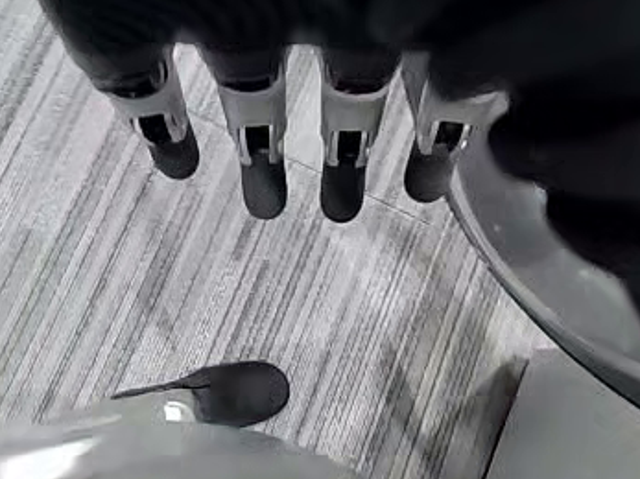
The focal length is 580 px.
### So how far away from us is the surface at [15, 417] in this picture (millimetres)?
522

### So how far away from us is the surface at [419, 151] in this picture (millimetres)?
162

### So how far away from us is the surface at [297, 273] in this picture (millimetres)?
614

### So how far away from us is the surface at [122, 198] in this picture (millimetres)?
583

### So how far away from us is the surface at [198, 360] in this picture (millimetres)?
574

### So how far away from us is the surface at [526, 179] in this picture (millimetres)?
85

